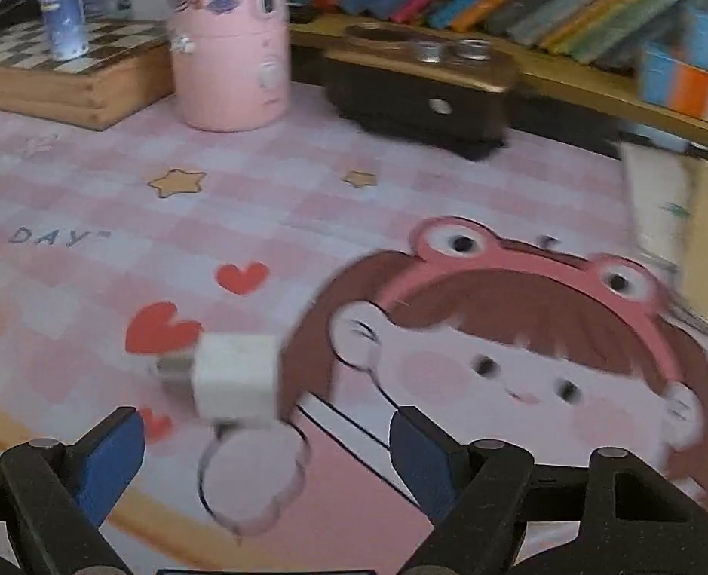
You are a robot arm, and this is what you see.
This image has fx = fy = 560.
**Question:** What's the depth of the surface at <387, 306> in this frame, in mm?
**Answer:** 251 mm

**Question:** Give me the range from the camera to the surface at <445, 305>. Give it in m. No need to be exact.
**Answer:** 0.25 m

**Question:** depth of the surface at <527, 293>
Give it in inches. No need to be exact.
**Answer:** 10 in

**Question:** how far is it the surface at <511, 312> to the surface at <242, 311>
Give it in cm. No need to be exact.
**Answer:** 12 cm

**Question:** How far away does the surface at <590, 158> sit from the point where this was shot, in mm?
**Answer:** 375 mm

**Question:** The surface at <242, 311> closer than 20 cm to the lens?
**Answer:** No

